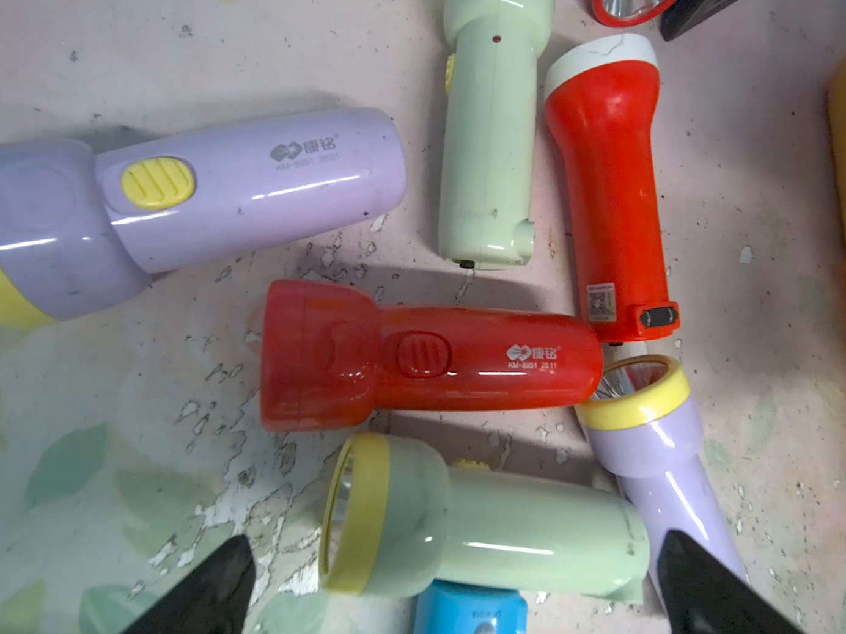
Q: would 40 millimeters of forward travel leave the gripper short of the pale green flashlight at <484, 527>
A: No.
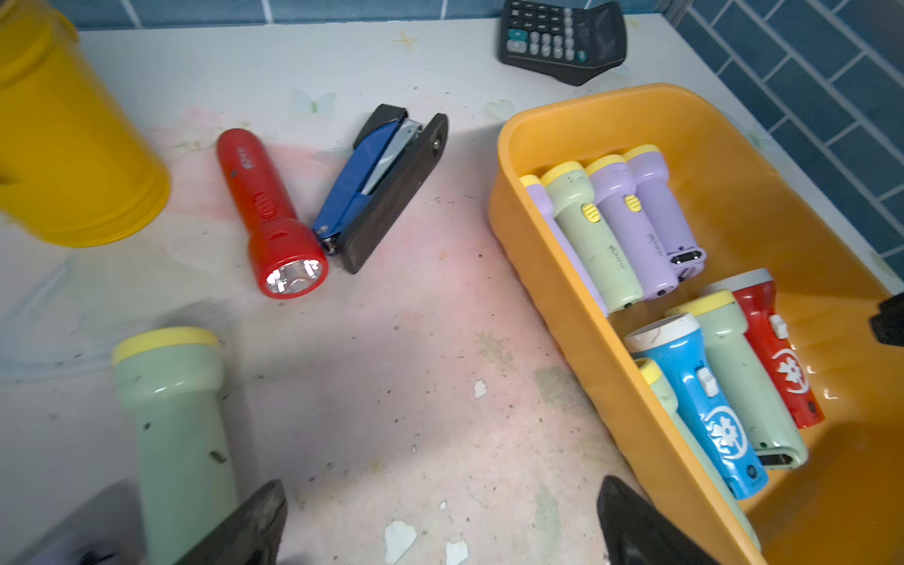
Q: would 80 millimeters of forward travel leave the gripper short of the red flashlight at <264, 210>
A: Yes.
